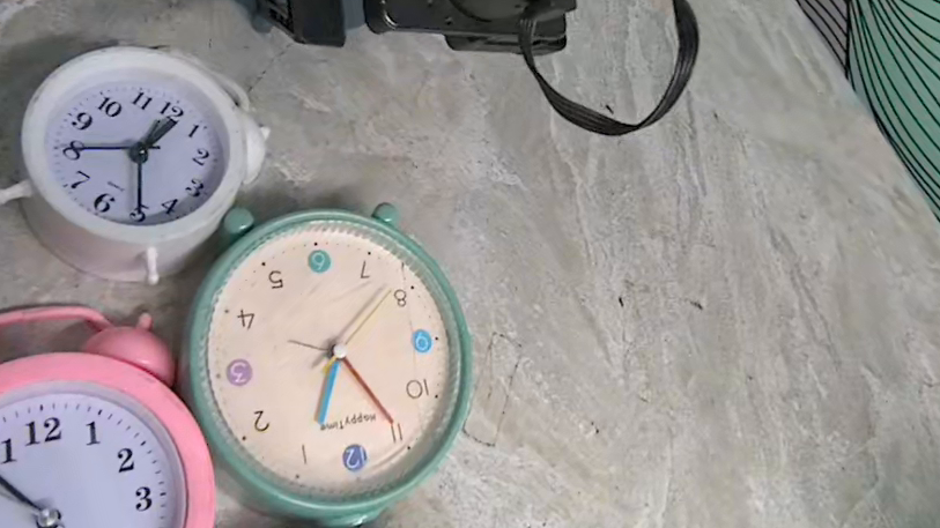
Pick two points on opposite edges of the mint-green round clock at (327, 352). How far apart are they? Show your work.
Physical size ≈ 12.6 cm
Edges: (322, 210), (334, 524)
Size in the image = √((334 - 322)² + (524 - 210)²) = 314 px
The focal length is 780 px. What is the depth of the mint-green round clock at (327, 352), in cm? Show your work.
Depth = focal length · physical size / size in the image = 780 · 12.6 / 314 = 31.3 cm
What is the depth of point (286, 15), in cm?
31.2
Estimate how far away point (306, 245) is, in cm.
35.2
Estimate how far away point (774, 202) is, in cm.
56.2
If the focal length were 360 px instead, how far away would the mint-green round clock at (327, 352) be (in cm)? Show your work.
Depth = focal length · physical size / size in the image = 360 · 12.6 / 314 = 14.4 cm
